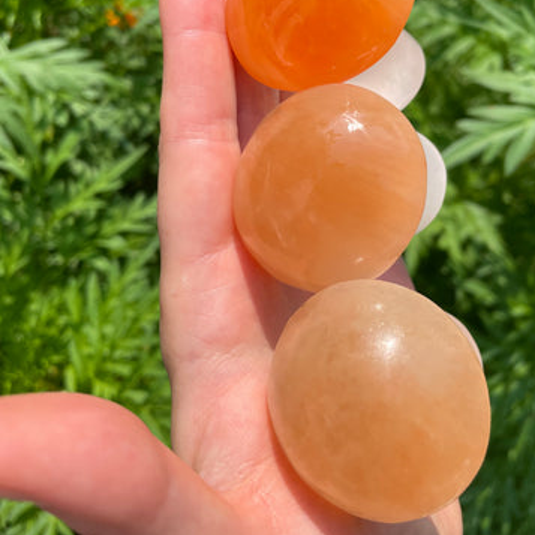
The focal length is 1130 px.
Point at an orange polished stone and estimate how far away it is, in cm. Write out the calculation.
Pixel: (379, 400)
Opposite edges: (325, 289), (433, 511)
Size in pixels = √((433 − 325)² + (511 − 289)²) = 247 px
Real size ≈ 5.2 cm
Depth = focal length × real size ÷ size in pixels = 1130 × 5.2 ÷ 247 = 23.8 cm
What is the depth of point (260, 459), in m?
0.244
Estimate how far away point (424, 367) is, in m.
0.237
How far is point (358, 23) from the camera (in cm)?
27.6
